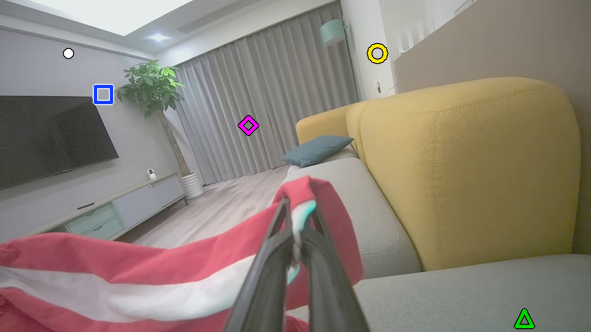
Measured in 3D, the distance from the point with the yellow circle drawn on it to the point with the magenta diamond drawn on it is two hundred thirty-nine centimetres.
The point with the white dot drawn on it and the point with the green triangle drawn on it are three hundred seventy-six centimetres apart.
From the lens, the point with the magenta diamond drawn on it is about three hundred seventy-five centimetres away.
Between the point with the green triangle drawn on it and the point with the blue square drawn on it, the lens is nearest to the point with the green triangle drawn on it.
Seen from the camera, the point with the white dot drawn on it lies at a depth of two hundred twenty-nine centimetres.
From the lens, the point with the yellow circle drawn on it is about one hundred eighty-three centimetres away.
